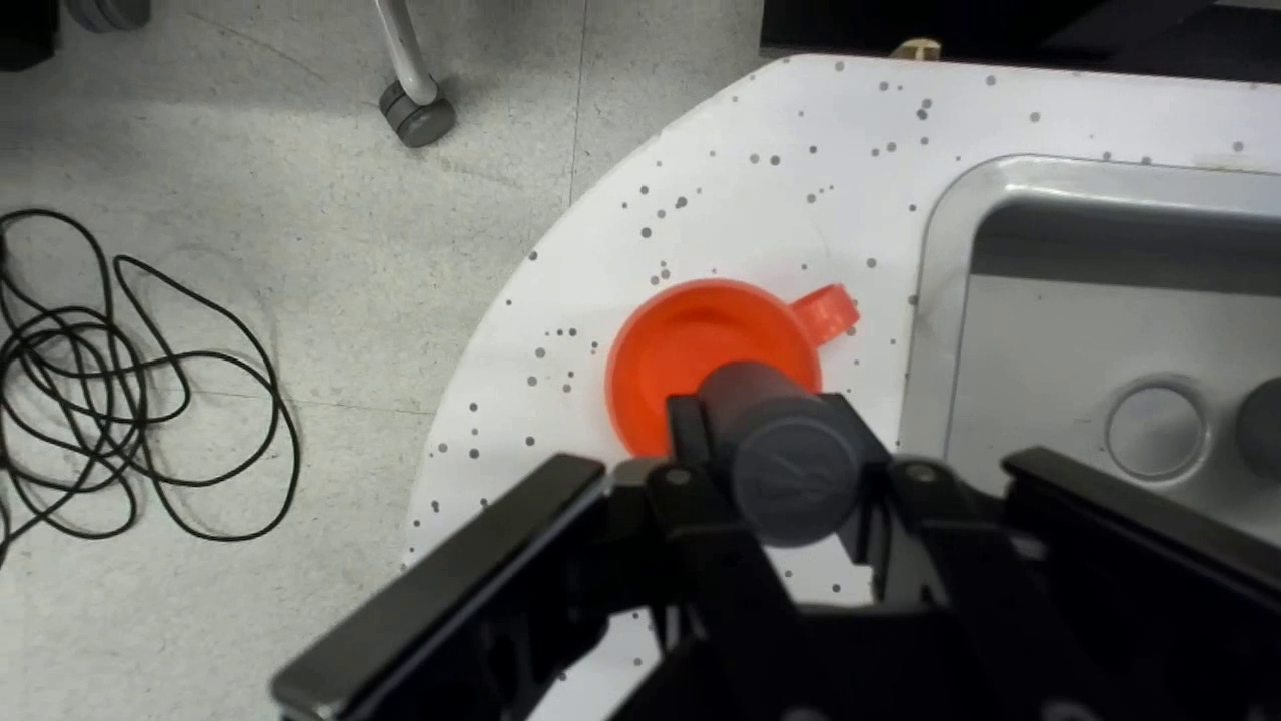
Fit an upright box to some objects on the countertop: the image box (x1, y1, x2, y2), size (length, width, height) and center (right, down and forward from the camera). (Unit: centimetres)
red cup: [606, 279, 859, 456]; [7.5, 4.1, 3.8]; [2.4, -0.5, 21.9] cm

